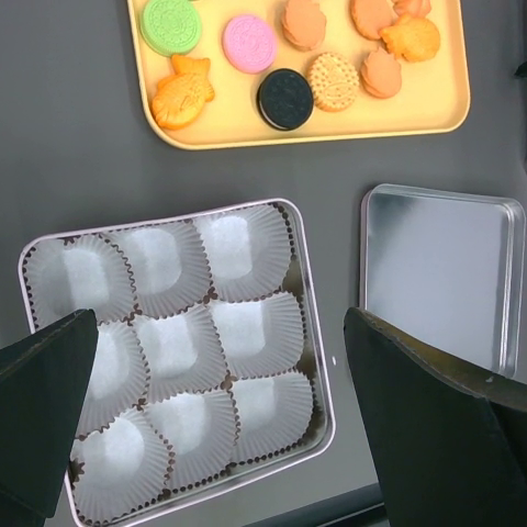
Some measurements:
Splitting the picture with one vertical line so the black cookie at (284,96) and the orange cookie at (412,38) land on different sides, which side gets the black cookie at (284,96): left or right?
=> left
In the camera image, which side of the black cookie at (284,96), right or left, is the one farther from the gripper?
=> right
